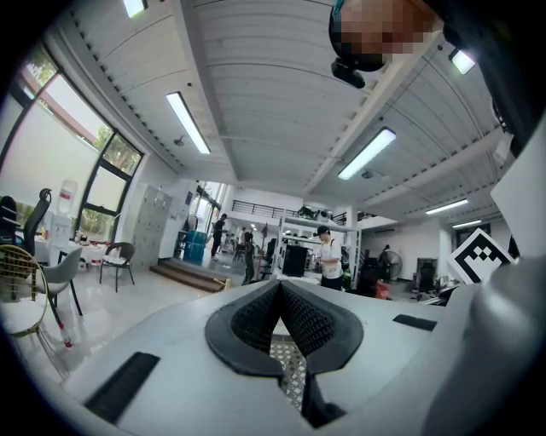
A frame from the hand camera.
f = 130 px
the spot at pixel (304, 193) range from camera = 3424 millimeters
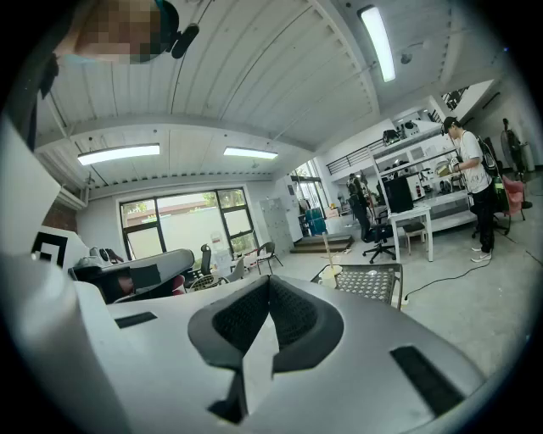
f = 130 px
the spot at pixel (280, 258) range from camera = 3591 millimeters
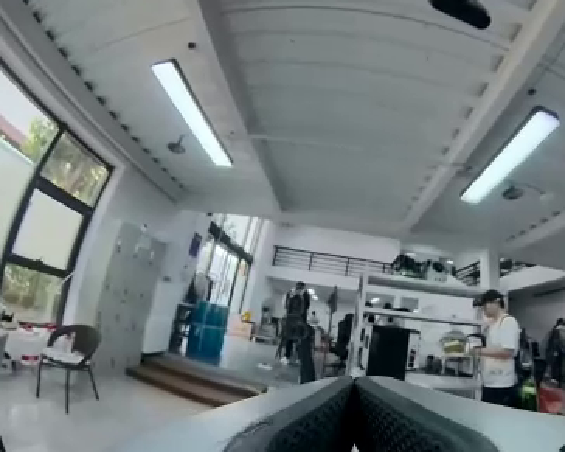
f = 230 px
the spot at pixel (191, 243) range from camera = 4664 millimeters
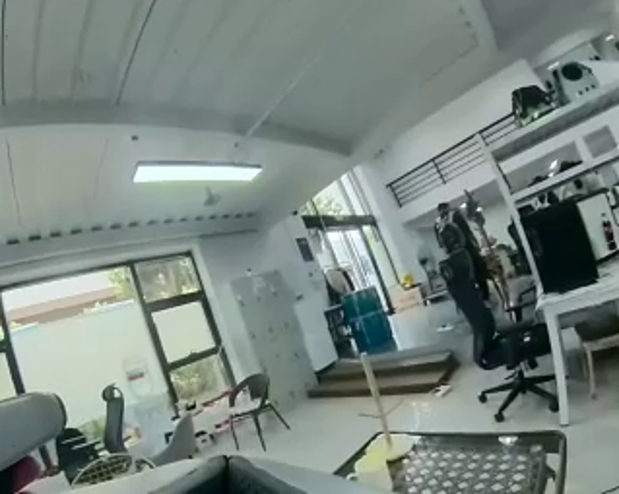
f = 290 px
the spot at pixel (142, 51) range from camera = 1456 millimeters
